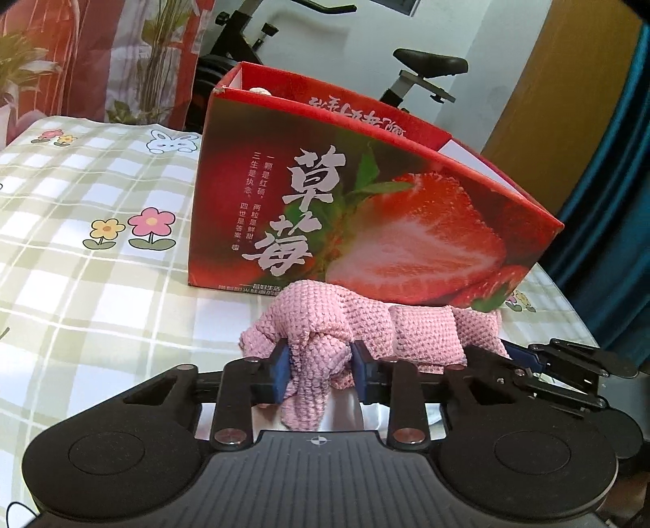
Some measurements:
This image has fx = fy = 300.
**Next, the distance between the point at 521,211 and the point at 394,178. In m, please.**
0.119 metres

**What distance is the point at 521,211 from the camera at? In m, please.**
0.195 metres

**Depth of the point at 553,125 from the viewer? In m, please.**
0.538 metres

